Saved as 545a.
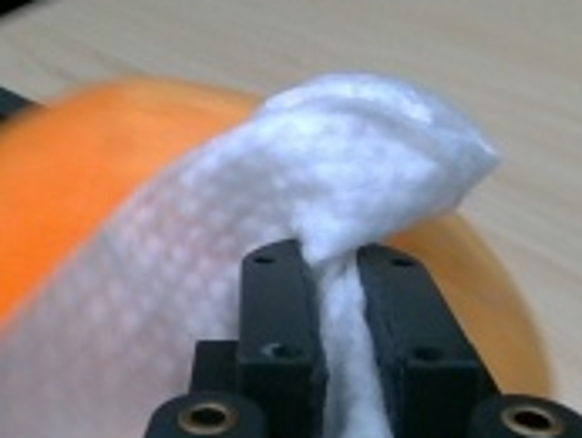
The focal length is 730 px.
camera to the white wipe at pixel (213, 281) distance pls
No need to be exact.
12 cm.
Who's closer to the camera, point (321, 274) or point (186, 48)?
Point (321, 274).
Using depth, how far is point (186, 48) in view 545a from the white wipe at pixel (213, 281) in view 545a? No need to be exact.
33 cm.
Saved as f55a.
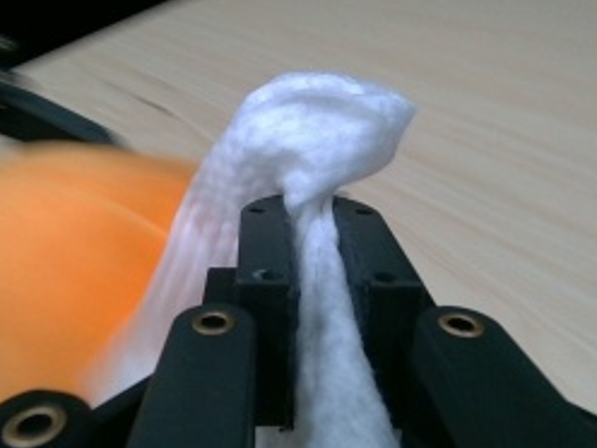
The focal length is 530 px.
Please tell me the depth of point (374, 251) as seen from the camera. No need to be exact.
9 cm.
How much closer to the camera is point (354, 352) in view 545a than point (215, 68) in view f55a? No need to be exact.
33 cm.
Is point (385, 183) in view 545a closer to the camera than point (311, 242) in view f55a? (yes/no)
No.
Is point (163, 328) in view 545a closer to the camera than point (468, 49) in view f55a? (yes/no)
Yes.
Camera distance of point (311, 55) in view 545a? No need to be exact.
39 cm.
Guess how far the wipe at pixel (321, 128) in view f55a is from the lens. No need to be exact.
11 cm.
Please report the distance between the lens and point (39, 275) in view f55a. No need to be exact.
10 cm.
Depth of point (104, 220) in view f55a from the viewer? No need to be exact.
11 cm.
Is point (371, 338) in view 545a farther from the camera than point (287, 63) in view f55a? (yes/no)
No.
